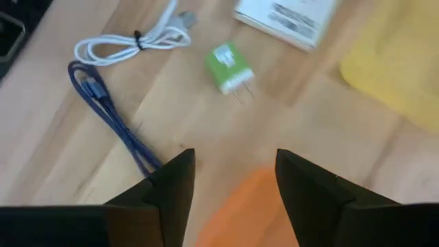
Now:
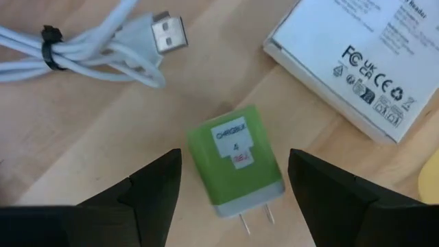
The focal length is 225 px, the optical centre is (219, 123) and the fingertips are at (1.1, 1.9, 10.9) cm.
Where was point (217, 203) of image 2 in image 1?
[218, 86]
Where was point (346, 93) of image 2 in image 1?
[280, 28]
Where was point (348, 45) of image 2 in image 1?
[275, 3]
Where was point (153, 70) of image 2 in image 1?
[185, 37]
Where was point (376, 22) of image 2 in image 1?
out of view
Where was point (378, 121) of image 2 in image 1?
[301, 38]
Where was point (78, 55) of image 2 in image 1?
[151, 39]
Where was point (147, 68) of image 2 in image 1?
[182, 37]
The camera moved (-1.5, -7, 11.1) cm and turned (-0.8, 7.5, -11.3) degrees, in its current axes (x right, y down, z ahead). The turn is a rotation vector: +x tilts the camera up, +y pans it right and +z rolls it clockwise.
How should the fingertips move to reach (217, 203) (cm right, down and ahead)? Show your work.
In image 1: (218, 86)
Lens distortion: small
Corrected for the turn = (218, 86) rotated by (0.8, -7.5, 11.3) degrees = (196, 80)
Parallax in y = 80 - 203 = -123 px
Pixels from centre = 80 - 123 = -43 px
Depth = (focal length × move down - pixels from centre × move ahead) / parallax = (225 × (-7) - (-43) × 11.1) / (-123) = (-1575 - (-477.3)) / (-123) = -1097.7 / (-123) = 8.9 cm
Right of the camera = (x - centre x) × depth / focal length = (217 - 219) × 8.9 / 225 = -0.1 cm
Down from the camera = (y - centre y) × depth / focal length = (203 - 123) × 8.9 / 225 = 3.2 cm
From the fingertips = (right, down, depth) - fingertips = (-0.1, 3.2, 8.9) - (1.1, 1.9, 10.9) = (-1.2, 1.3, -2.0) cm
Is that point where the fingertips would close? yes
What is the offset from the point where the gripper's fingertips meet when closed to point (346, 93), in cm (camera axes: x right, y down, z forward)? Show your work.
In image 1: (280, 28)
Lens distortion: small
Corrected for the turn = (280, 28) rotated by (0.8, -7.5, 11.3) degrees = (267, 38)
Parallax in x = 267 - 346 = -79 px
Pixels from centre = 267 - 219 = 48 px
Depth = (focal length × move right - pixels from centre × move ahead) / parallax = (225 × (-1.5) - 48 × 11.1) / (-79) = (-337.5 - 532.8) / (-79) = -870.3 / (-79) = 11.0 cm
Right of the camera = (x - centre x) × depth / focal length = (346 - 219) × 11.0 / 225 = 6.2 cm
Down from the camera = (y - centre y) × depth / focal length = (93 - 123) × 11.0 / 225 = -1.5 cm
From the fingertips = (right, down, depth) - fingertips = (6.2, -1.5, 11.0) - (1.1, 1.9, 10.9) = (5.1, -3.4, 0.1) cm
Is that point where the fingertips would close? no
